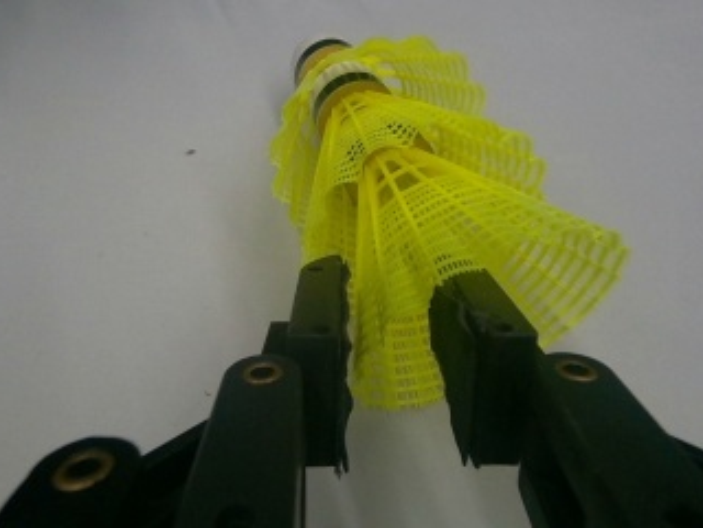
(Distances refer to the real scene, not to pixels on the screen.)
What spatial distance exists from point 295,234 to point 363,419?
6.1cm

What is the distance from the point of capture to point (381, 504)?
11.2 cm

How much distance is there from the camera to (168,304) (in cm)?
13.3

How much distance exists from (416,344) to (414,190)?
0.032 m

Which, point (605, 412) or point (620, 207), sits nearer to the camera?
point (605, 412)

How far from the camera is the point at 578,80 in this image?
0.720 feet

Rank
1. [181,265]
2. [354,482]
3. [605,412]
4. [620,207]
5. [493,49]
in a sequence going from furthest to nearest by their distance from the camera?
[493,49]
[620,207]
[181,265]
[354,482]
[605,412]

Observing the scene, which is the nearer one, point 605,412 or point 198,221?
point 605,412

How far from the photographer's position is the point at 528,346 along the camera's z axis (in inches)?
2.80

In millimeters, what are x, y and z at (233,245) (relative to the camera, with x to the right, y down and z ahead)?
(-36, -6, 146)

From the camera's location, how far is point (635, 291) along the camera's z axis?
0.157 meters

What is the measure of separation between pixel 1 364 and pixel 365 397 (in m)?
0.092

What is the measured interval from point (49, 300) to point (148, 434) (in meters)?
0.048

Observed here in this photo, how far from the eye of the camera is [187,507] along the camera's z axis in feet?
0.155

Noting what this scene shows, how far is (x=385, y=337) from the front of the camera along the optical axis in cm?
10.2

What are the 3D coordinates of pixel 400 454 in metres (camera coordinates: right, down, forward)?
(0.012, 0.047, 0.119)

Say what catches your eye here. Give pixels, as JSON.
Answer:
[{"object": "mesh skirt", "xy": [394, 331]}]

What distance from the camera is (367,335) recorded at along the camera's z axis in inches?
3.75
